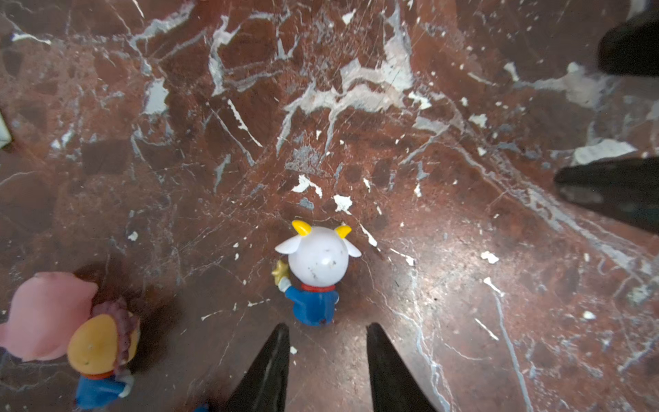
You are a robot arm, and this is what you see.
Question: How do the point at 137,264 and the point at 559,68 compare, which is closer to the camera?
Answer: point at 559,68

Question: Give me the direct distance from the point at 559,68 to the point at 302,64. (Unit: cm)
Answer: 13.4

Question: Tell me how far into the scene the point at 487,122 sits, measured from the camera. (Unit: cm)
Answer: 12.1

Question: Find the depth of the point at 302,64. (Unit: cm)
Answer: 12.9

Question: What distance is there between the point at 137,264 and the point at 584,277, in cm?
Answer: 24.8

